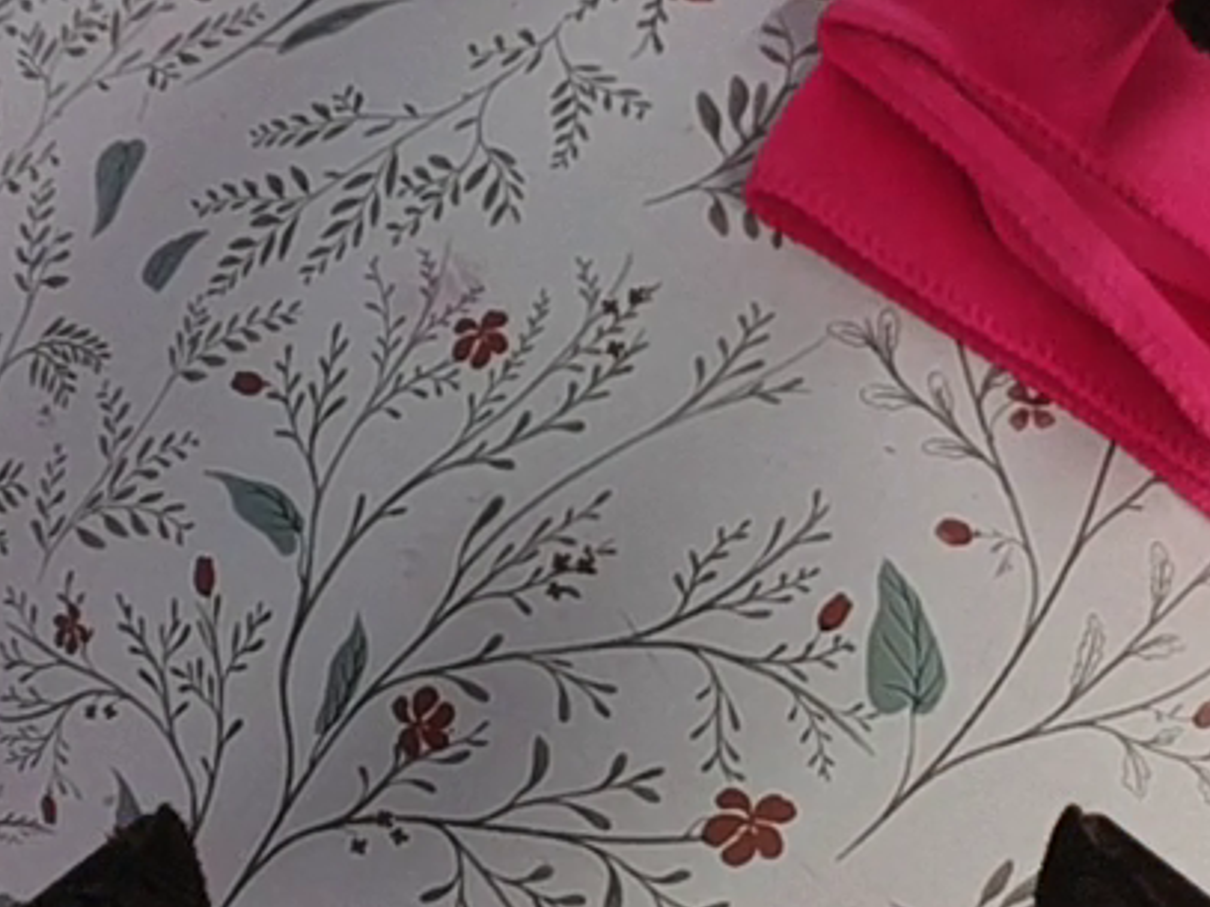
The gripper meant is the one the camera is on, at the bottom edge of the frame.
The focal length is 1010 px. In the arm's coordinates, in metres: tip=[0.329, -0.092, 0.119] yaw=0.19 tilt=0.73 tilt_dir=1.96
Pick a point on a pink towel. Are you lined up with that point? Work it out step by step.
Pink towel: at (1113, 206)
Spot straight below the gripper: (720, 760)
Gap right in the image: about 0.086 m
Gap up in the image: about 0.109 m
Image right, in the arm's axes = (cos(yaw), sin(yaw)) = (cos(0.19), sin(0.19)) = (0.982, 0.189)
Image up, in the arm's axes = (-sin(yaw), cos(yaw)) = (-0.189, 0.982)
Move = gap right * image right + gap up * image up = 0.086 * (0.982, 0.189) + 0.109 * (-0.189, 0.982) = (0.064, 0.123) m
Target = tip + move = (0.329, -0.092) + (0.064, 0.123) = (0.393, 0.031) m
Distance to move = sqrt(0.064^2 + 0.123^2) = 0.139 m
Lined up (within 0.02 m)? 0.139 >= 0.02, so no
